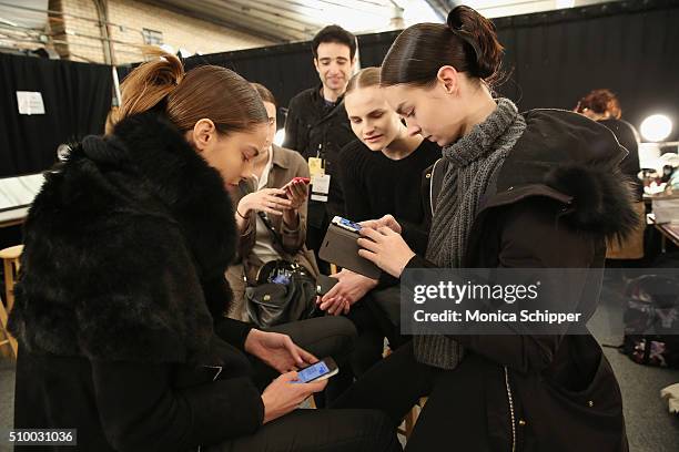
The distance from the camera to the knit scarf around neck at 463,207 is 50.2 inches.
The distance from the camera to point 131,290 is 41.2 inches.
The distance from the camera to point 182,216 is 45.1 inches.
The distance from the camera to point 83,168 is 43.3 inches.
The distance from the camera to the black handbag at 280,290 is 72.7 inches.
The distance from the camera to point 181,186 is 44.7 inches.
